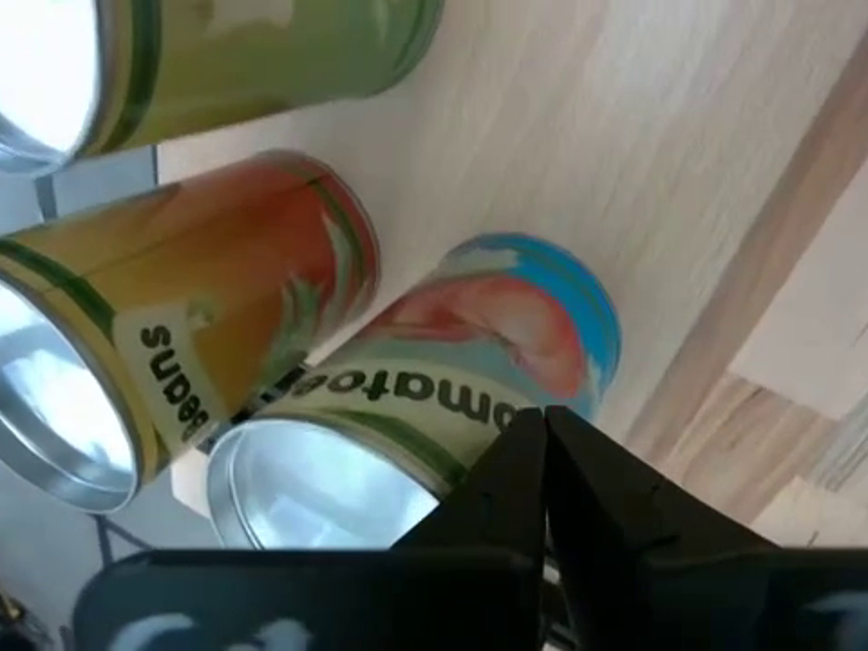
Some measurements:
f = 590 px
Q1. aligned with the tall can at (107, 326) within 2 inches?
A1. No.

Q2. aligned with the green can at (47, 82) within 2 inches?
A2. No.

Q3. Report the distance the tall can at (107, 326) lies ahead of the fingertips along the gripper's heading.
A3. 0.015 meters.

